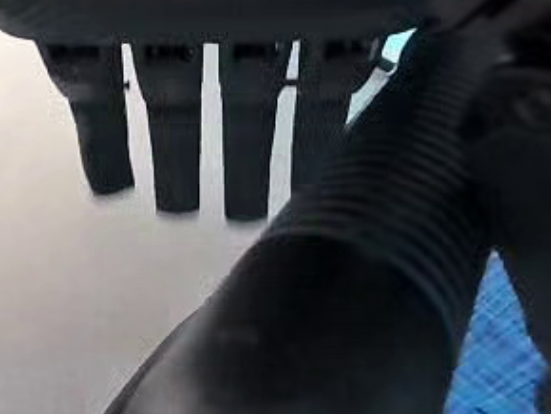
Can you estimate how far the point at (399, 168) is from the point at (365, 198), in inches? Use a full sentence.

Going straight from the point at (365, 198) to the point at (399, 168) covers 0.3 inches.

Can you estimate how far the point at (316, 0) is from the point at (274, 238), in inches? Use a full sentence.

Going straight from the point at (274, 238) to the point at (316, 0) covers 1.0 inches.

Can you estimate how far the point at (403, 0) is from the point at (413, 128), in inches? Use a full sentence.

Going straight from the point at (413, 128) to the point at (403, 0) covers 0.6 inches.

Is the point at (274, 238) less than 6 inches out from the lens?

yes

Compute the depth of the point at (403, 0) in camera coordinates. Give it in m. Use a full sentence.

From the viewpoint of this photo, the point at (403, 0) is 0.066 meters away.

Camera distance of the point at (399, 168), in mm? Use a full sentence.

The distance between the lens and the point at (399, 168) is 68 millimeters.

